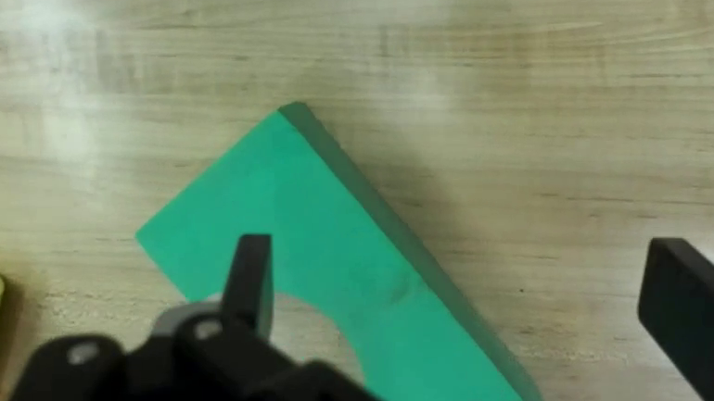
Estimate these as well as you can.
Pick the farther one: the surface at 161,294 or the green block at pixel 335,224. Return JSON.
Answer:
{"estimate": "surface at 161,294"}
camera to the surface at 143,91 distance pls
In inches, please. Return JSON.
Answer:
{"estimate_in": 11.1}
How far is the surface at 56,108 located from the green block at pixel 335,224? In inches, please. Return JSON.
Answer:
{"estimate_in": 5.5}
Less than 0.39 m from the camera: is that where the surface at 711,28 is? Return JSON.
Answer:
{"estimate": true}
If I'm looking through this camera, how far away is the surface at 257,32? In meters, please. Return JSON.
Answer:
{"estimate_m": 0.270}
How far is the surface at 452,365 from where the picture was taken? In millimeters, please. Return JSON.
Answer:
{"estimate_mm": 246}
